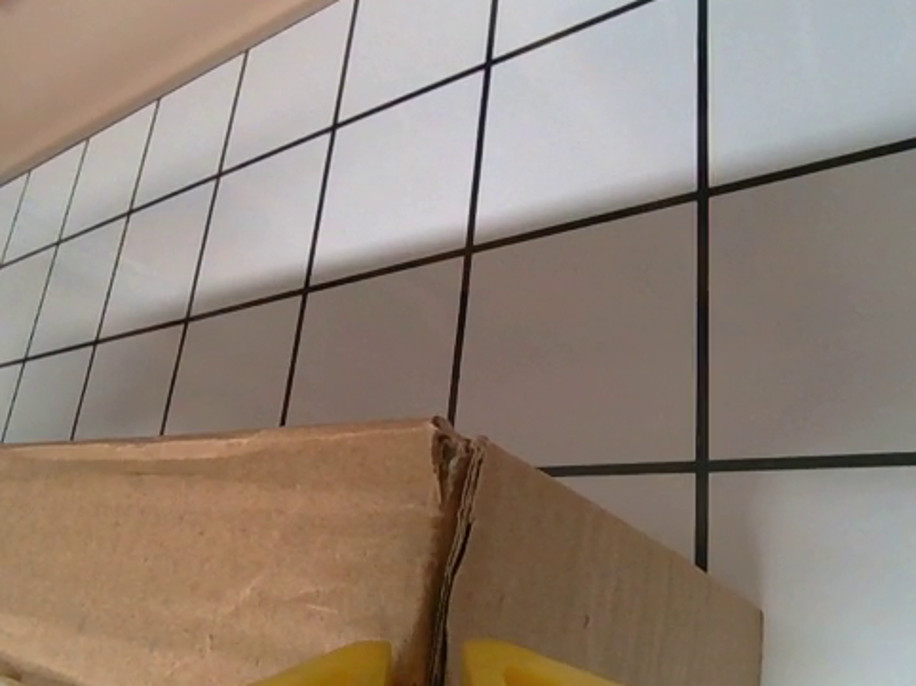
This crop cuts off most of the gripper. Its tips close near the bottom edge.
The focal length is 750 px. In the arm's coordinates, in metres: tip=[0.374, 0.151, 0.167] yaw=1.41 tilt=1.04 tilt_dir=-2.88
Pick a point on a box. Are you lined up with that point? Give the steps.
Box: pixel (170, 533)
Going straight down, the gripper lands at: (430, 682)
Error right in the image ~ -0.053 m
Error up in the image ~ 0.028 m
Image right, in the arm's axes = (cos(yaw), sin(yaw)) = (cos(1.41), sin(1.41)) = (0.160, 0.987)
Image up, in the arm's axes = (-sin(yaw), cos(yaw)) = (-0.987, 0.160)
Move = error right * image right + error up * image up = -0.053 * (0.160, 0.987) + 0.028 * (-0.987, 0.160) = (-0.036, -0.048) m
New position = tip + move = (0.374, 0.151) + (-0.036, -0.048) = (0.338, 0.103) m
Length of the move = sqrt((-0.036)**2 + (-0.048)**2) = 0.060 m
Lined up (within 0.02 m)? 0.060 >= 0.02, so no
